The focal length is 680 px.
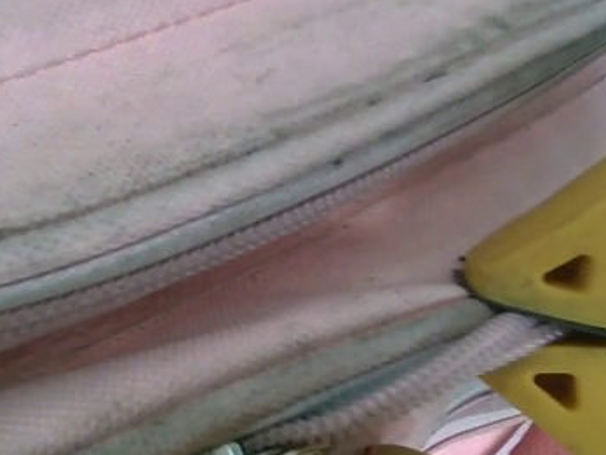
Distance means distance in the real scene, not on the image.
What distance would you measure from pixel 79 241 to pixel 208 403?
0.87 inches

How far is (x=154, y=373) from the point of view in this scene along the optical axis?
0.072 m

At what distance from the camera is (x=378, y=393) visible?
0.269 ft

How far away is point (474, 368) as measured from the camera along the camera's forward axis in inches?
3.43

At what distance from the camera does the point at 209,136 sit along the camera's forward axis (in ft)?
0.255

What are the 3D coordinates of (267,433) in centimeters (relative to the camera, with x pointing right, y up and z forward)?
(-0.4, -2.3, 7.6)

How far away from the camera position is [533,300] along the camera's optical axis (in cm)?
8.6

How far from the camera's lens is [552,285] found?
0.281 feet

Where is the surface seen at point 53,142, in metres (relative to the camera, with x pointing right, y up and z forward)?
(-0.026, 0.009, 0.072)

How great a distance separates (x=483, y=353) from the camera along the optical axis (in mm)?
87

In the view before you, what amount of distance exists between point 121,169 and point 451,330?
0.153 feet

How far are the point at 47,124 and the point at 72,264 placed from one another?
0.016m

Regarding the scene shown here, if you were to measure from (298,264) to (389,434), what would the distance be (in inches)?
1.01

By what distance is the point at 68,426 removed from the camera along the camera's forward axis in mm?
68

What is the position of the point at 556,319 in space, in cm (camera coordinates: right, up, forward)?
(3.3, -1.2, 8.6)

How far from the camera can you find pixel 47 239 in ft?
0.221

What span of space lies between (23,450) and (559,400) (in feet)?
0.210
